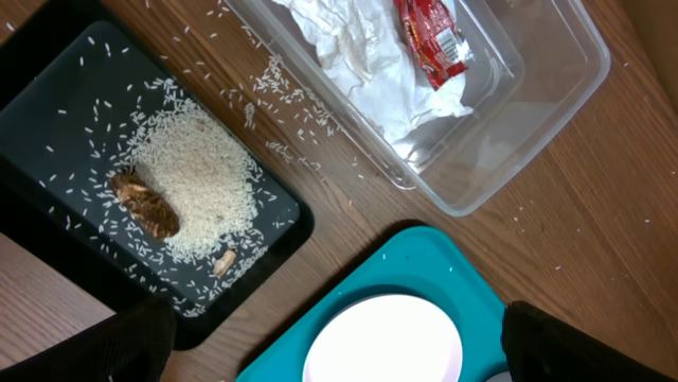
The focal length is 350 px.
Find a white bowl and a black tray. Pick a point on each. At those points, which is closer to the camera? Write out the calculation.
White bowl: at (389, 341), depth ≈ 39.3 cm
Black tray: at (55, 85), depth ≈ 28.2 cm
Comparison: 28.2 < 39.3
Closer: black tray
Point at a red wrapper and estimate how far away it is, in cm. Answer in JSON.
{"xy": [436, 41], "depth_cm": 31.4}
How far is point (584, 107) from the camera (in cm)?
39.5
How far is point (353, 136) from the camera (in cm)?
34.5
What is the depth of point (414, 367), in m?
0.41
